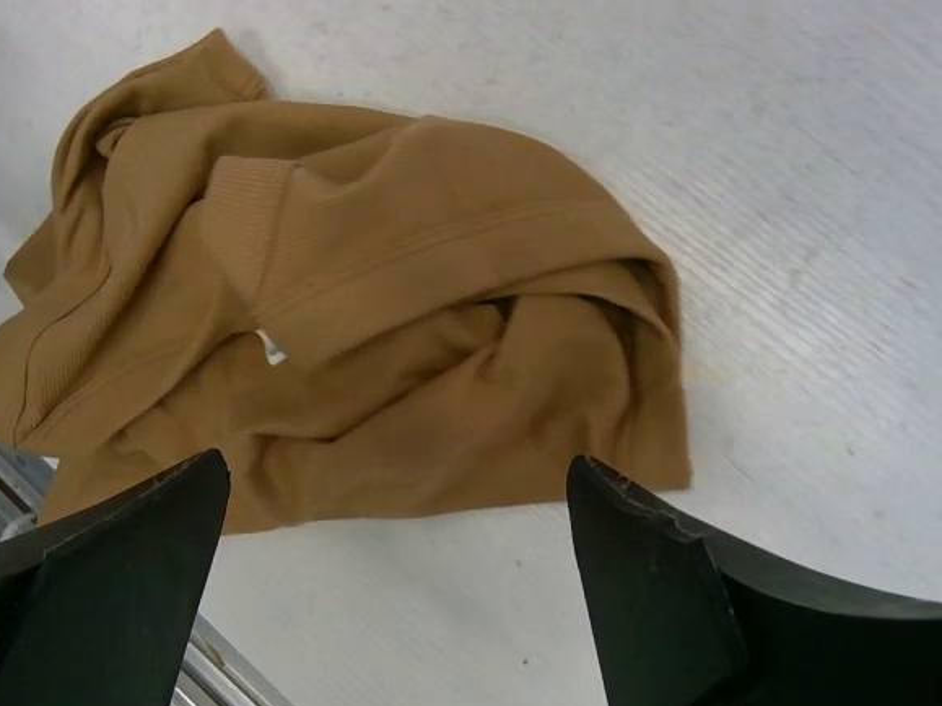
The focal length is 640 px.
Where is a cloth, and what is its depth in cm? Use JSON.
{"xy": [405, 313], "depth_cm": 19.5}
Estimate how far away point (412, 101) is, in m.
0.239
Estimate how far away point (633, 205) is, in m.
0.223
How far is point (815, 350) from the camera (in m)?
0.213
